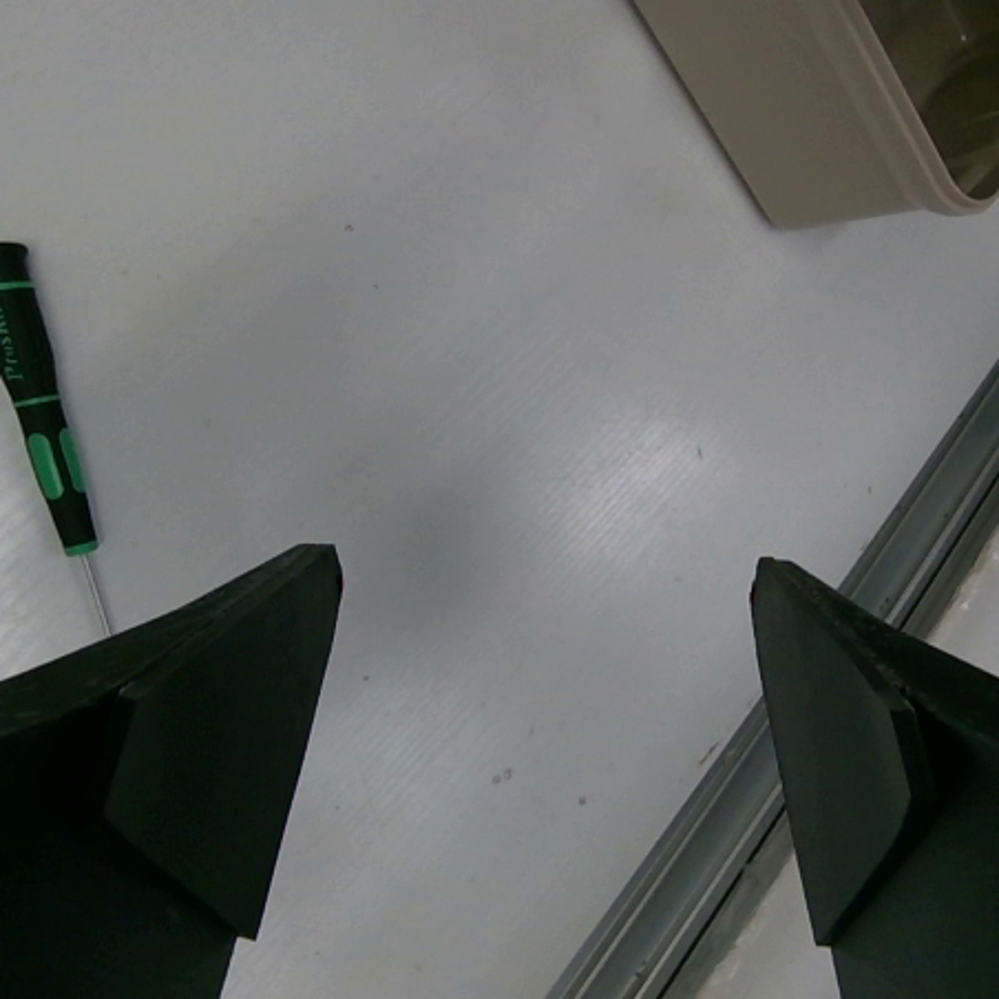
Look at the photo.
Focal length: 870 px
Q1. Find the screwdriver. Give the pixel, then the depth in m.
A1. (34, 392), 0.26 m

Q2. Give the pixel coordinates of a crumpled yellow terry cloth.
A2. There isn't a crumpled yellow terry cloth in this view.

